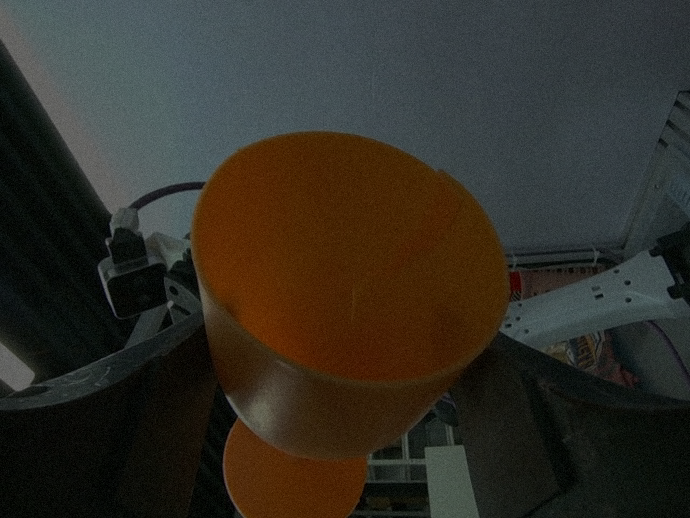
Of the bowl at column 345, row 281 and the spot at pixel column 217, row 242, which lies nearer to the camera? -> the spot at pixel column 217, row 242
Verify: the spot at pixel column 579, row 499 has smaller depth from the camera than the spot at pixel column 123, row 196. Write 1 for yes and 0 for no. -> 1
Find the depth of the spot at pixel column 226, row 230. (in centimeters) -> around 11.6 centimeters
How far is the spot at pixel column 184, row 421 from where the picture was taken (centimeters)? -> around 10.6 centimeters
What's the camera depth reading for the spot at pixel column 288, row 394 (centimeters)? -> around 8.9 centimeters
